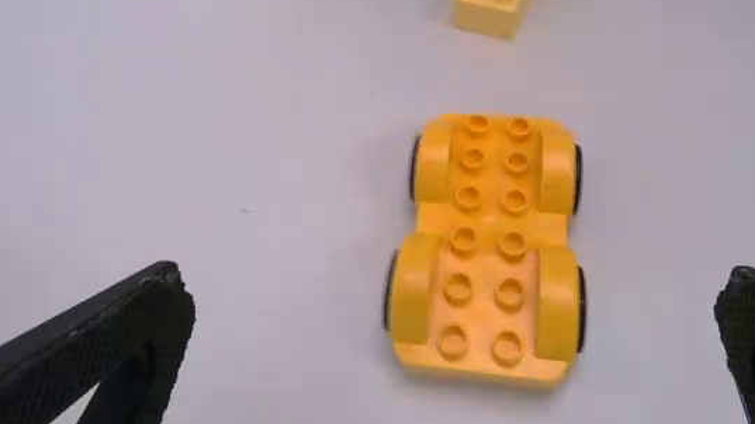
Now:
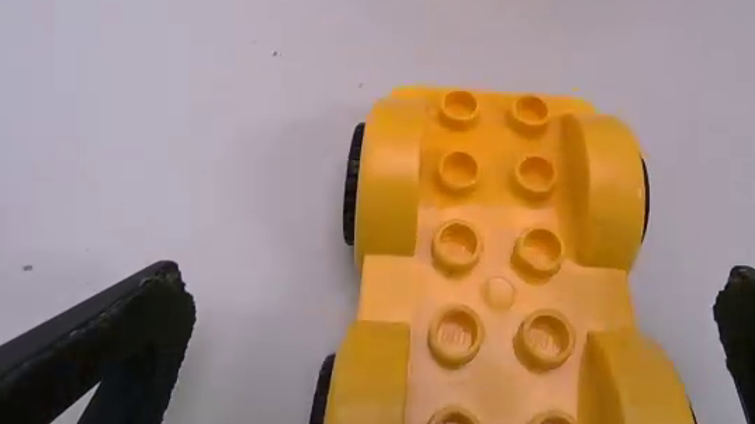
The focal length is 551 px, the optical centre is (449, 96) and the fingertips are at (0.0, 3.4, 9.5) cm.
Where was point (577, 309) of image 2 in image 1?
[532, 232]
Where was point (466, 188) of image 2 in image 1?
[476, 168]
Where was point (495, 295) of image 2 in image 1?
[488, 223]
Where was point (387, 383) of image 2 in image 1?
[426, 260]
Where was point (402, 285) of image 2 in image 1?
[438, 217]
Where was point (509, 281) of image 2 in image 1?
[496, 216]
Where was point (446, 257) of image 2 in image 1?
[462, 203]
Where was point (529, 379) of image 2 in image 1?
[502, 263]
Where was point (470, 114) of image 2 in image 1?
[483, 128]
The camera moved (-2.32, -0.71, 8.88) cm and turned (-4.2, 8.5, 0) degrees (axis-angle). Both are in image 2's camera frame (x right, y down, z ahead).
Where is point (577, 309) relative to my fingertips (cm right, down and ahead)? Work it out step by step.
Same point in image 1: (532, 232)
Lens distortion: small
Without the rotation = (532, 232) rotated by (4.2, -8.5, 0) degrees = (449, 189)
Shift in x = 449 - 577 = -128 px
Pixels from centre = 449 - 449 = 0 px
Depth = (focal length · move right - pixels from centre · move ahead) / shift = (551 · (-2.32) - 0 · 8.88) / (-128) = (-1278.32 - 0) / (-128) = -1278.32 / (-128) = 10.0 cm
Right of the camera = (x - centre x) · depth / focal length = (577 - 449) · 10.0 / 551 = 2.3 cm
Down from the camera = (y - centre y) · depth / focal length = (309 - 96) · 10.0 / 551 = 3.9 cm
From the fingertips = (right, down, depth) - fingertips = (2.3, 3.9, 10.0) - (0.0, 3.4, 9.5) = (2.3, 0.5, 0.5) cm
Would the fingertips close on that exact spot? maybe
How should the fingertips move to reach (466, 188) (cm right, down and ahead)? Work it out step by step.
Same point in image 1: (476, 168)
Lens distortion: small
Without the rotation = (476, 168) rotated by (4.2, -8.5, 0) degrees = (394, 127)
Shift in x = 394 - 466 = -72 px
Pixels from centre = 394 - 449 = -55 px
Depth = (focal length · move right - pixels from centre · move ahead) / shift = (551 · (-2.32) - (-55) · 8.88) / (-72) = (-1278.32 - (-488.4)) / (-72) = -789.92 / (-72) = 11.0 cm
Right of the camera = (x - centre x) · depth / focal length = (466 - 449) · 11.0 / 551 = 0.3 cm
Down from the camera = (y - centre y) · depth / focal length = (188 - 96) · 11.0 / 551 = 1.8 cm
From the fingertips = (right, down, depth) - fingertips = (0.3, 1.8, 11.0) - (0.0, 3.4, 9.5) = (0.3, -1.6, 1.5) cm
Would the fingertips close on that exact spot? no
